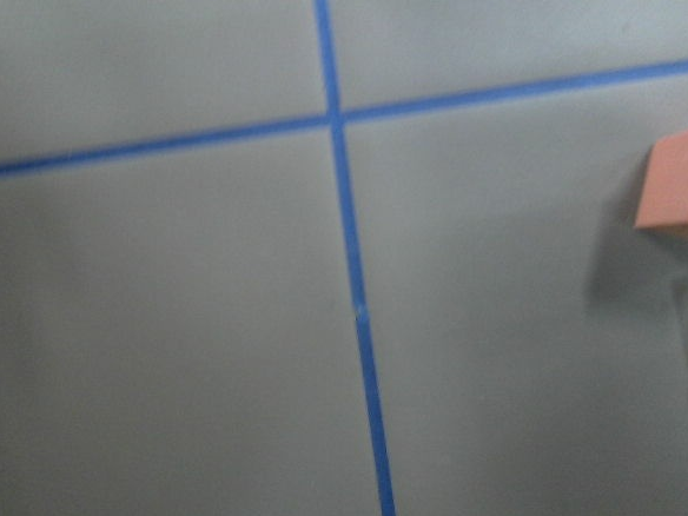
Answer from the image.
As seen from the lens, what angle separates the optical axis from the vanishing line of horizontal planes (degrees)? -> 89°
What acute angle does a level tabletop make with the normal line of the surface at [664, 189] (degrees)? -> 2°
